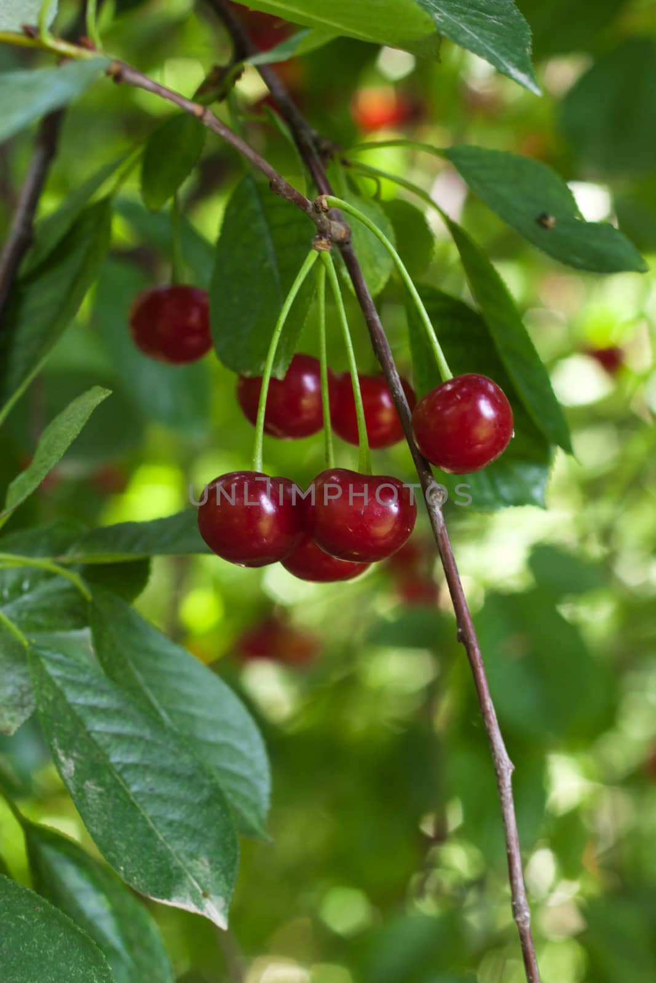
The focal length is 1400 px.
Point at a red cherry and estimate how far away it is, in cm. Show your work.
Location: (359, 514)
Opposite edges: (306, 509), (414, 521)
Span in the image = √((414 − 306)² + (521 − 509)²) = 109 px
Actual span ≈ 1.9 cm
Distance from the camera = focal length × actual span ÷ span in the image = 1400 × 1.9 ÷ 109 = 24.4 cm
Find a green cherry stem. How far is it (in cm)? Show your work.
Location: (272, 355)
Opposite edges: (252, 469), (312, 249)
Span in the image = √((312 − 252)² + (469 − 249)²) = 228 px
Actual span ≈ 4.2 cm
Distance from the camera = focal length × actual span ÷ span in the image = 1400 × 4.2 ÷ 228 = 25.8 cm
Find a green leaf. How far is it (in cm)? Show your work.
Location: (136, 789)
Opposite edges: (35, 647), (226, 922)
Span in the image = √((226 − 35)² + (922 − 647)²) = 335 px
Actual span ≈ 6.4 cm
Distance from the camera = focal length × actual span ÷ span in the image = 1400 × 6.4 ÷ 335 = 26.7 cm
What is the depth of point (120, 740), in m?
0.276
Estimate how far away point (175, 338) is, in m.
0.343
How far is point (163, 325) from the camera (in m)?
0.342
